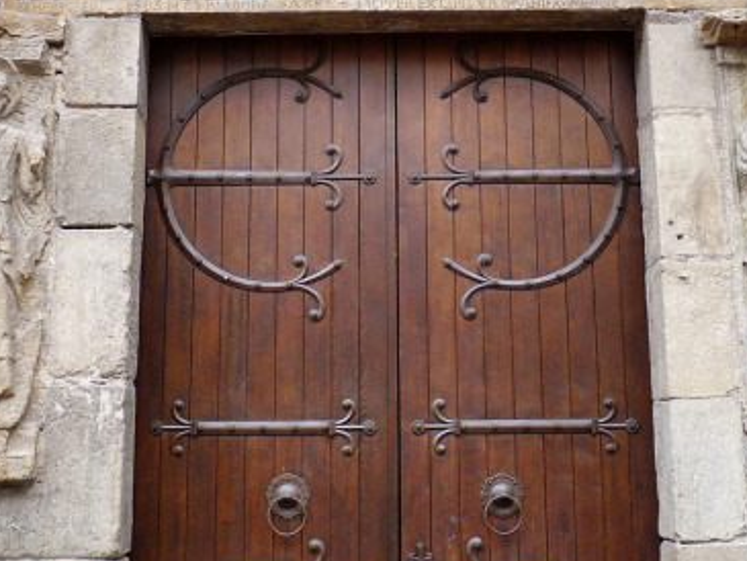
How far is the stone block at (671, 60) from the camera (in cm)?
435.9
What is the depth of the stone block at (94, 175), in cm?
425.0
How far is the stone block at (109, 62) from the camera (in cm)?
434.0
